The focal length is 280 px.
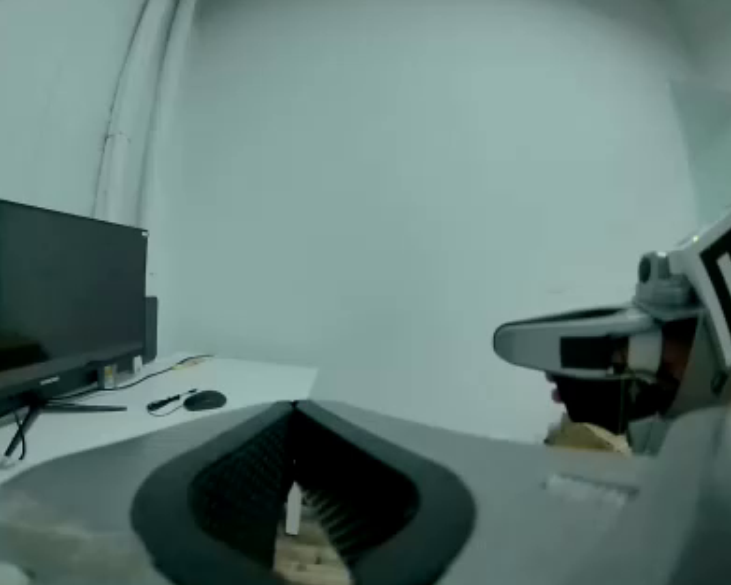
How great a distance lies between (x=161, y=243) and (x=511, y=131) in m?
1.57

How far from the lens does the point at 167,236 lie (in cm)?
98.1

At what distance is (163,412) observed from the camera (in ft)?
1.78

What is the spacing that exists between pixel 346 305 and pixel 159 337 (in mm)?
775

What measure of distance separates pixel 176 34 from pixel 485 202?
5.016 feet

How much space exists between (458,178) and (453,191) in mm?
61

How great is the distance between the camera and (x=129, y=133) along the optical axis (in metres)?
0.61

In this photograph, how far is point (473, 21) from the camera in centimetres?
104.0

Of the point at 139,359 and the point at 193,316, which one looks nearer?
the point at 139,359

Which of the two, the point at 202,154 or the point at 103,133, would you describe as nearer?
the point at 103,133

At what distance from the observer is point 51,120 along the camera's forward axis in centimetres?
36.1

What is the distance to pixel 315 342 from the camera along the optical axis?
3.548 feet

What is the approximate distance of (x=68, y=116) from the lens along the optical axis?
1.351ft

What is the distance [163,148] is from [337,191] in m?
0.72

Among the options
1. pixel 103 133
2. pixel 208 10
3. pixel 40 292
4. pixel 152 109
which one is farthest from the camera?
pixel 208 10

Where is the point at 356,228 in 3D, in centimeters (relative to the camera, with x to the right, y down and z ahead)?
(-3.1, -24.2, 107.1)

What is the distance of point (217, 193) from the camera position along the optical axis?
1.01 m

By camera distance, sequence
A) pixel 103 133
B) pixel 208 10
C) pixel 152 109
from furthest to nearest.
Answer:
pixel 208 10 > pixel 152 109 > pixel 103 133

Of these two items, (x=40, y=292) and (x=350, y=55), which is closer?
(x=40, y=292)

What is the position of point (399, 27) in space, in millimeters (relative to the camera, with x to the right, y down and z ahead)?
(241, -1214, 1022)

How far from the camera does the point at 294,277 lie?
3.483 feet

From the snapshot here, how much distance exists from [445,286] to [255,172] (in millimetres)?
885

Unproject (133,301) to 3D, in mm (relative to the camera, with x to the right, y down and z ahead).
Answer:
(-593, 42, 575)
